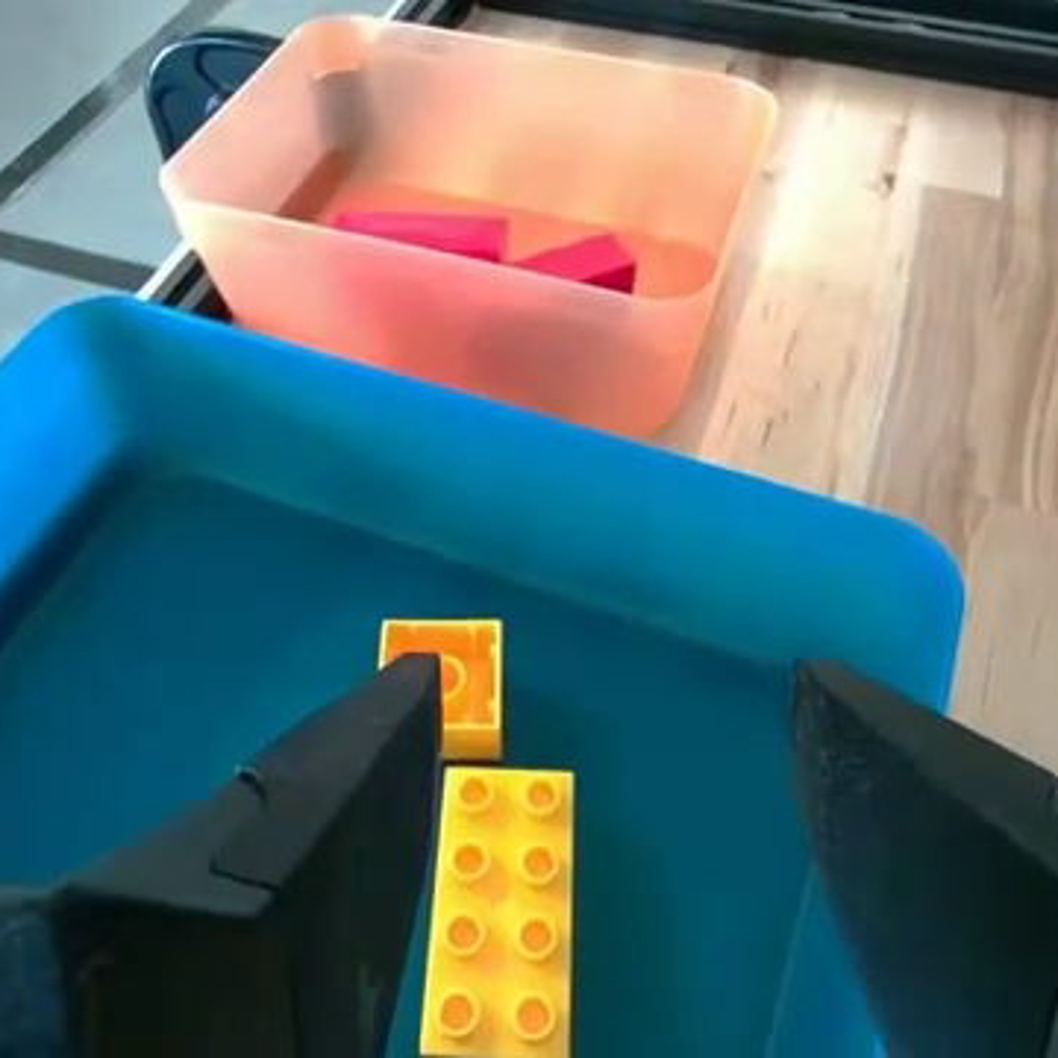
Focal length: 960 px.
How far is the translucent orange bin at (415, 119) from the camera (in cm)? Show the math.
Physical size ≈ 19.6 cm
Edge pixels: (206, 124), (722, 268)
Size in the image = √((722 − 206)² + (268 − 124)²) = 536 px
Distance from the camera = focal length × physical size / size in the image = 960 × 19.6 / 536 = 35.1 cm
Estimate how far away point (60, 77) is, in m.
2.034
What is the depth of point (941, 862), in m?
0.073
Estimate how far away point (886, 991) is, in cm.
8.3
